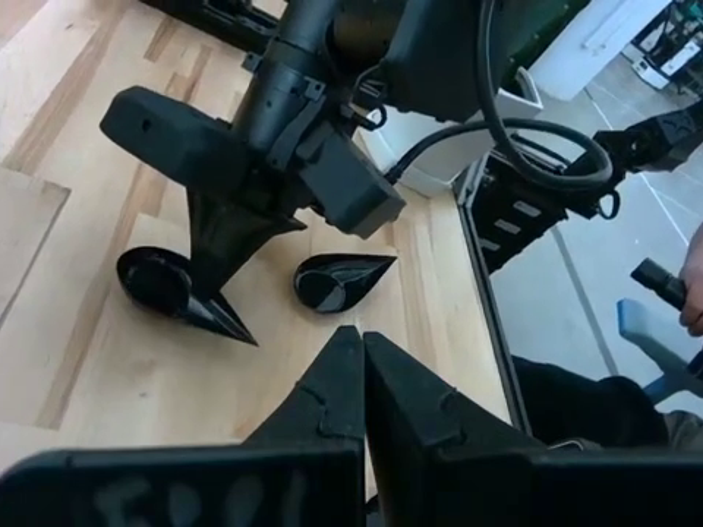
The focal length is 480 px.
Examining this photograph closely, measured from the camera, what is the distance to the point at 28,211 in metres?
0.278

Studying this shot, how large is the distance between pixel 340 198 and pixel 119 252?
5.99 inches

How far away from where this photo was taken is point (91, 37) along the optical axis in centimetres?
40.1

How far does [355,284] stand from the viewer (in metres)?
0.361

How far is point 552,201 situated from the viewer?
698 mm

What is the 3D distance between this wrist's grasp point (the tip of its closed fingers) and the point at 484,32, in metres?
0.162

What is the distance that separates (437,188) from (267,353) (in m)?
0.298

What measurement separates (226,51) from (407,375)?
504 mm

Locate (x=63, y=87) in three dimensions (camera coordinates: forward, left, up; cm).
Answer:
(35.2, 22.3, 13.7)

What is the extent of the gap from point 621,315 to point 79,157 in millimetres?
840

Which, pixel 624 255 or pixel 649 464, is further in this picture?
pixel 624 255

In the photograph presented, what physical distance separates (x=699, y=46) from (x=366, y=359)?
18.112 ft

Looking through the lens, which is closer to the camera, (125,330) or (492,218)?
(125,330)

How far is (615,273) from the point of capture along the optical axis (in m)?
2.763

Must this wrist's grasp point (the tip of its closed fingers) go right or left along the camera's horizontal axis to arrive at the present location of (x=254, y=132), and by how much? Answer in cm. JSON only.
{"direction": "left", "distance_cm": 5.6}

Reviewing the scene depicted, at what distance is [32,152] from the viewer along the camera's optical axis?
0.304m

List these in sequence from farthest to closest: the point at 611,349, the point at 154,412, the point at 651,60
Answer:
the point at 651,60 > the point at 611,349 > the point at 154,412

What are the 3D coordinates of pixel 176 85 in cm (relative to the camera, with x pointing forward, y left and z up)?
(42.4, 16.0, 16.2)

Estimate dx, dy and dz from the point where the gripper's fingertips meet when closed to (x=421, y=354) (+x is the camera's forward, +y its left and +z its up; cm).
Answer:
(27.3, -5.1, -5.3)

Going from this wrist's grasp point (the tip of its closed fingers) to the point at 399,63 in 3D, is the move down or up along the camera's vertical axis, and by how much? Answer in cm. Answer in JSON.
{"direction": "up", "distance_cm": 10.4}

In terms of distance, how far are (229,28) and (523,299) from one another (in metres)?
1.863

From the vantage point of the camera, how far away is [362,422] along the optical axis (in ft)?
0.217

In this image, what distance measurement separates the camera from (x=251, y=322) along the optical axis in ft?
1.039

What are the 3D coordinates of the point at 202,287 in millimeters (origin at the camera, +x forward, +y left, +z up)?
(283, 91, -15)

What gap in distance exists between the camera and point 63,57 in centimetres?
36.9

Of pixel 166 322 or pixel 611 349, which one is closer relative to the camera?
pixel 166 322

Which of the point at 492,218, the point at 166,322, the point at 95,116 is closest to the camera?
the point at 166,322
